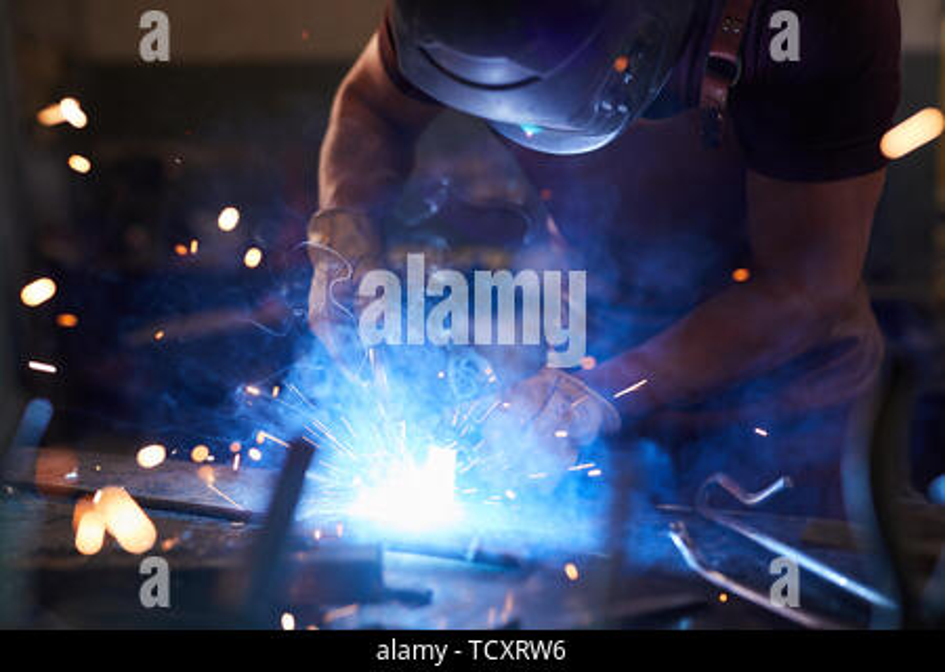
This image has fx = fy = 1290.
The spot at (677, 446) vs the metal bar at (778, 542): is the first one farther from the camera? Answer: Yes.
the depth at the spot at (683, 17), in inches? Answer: 46.5in.
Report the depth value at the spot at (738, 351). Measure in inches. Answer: 59.1in.
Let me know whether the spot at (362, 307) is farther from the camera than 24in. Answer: Yes.
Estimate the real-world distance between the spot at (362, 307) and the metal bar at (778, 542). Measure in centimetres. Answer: 55.7cm.
